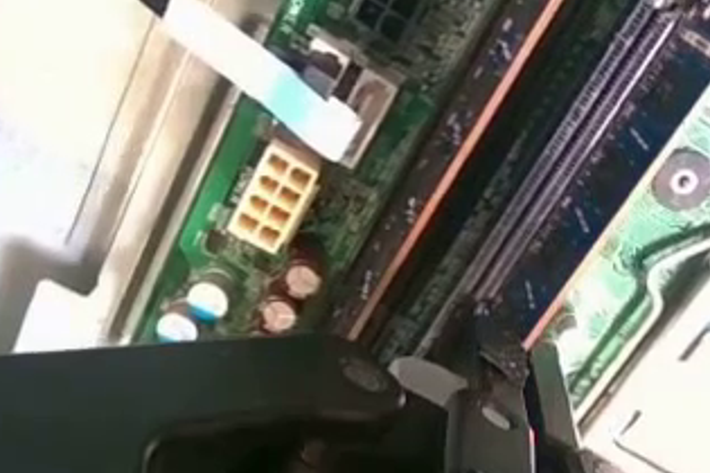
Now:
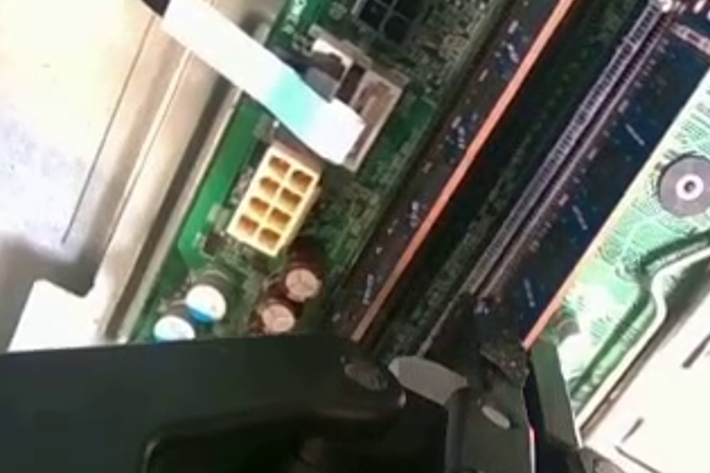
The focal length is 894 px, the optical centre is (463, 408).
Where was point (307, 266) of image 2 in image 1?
[307, 264]
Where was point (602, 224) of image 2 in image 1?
[605, 226]
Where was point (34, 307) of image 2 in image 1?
[39, 307]
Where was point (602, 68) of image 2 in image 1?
[595, 64]
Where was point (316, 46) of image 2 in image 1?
[314, 45]
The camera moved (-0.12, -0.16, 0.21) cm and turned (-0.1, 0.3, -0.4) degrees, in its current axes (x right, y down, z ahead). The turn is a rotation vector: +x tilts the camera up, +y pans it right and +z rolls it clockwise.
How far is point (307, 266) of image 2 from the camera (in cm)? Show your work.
Same point in image 1: (307, 264)
Lens distortion: small
Without the rotation = (307, 264) rotated by (0.1, -0.3, 0.4) degrees = (303, 261)
Shift in y = 261 − 266 = -5 px, too small to triangulate
Depth ≈ 16.6 cm
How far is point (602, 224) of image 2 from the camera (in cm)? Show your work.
Same point in image 1: (605, 226)
Lens distortion: small
Without the rotation = (605, 226) rotated by (0.1, -0.3, 0.4) degrees = (602, 226)
Shift in y = 226 − 224 = 2 px, too small to triangulate
Depth ≈ 15.9 cm
